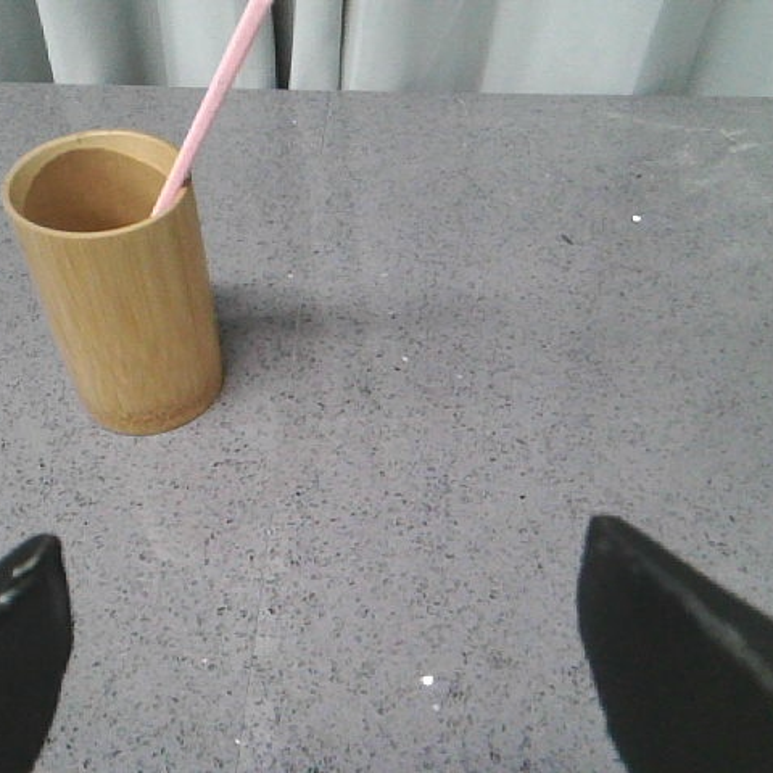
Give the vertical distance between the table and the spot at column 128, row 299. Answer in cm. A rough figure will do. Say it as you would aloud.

ten centimetres

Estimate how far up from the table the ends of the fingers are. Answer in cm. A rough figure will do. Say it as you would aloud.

twenty-one centimetres

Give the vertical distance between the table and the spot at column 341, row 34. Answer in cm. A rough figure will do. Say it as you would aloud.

four centimetres

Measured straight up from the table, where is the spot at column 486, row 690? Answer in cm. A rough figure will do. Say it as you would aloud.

zero centimetres

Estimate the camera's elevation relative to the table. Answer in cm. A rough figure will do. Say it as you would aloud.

thirty-two centimetres

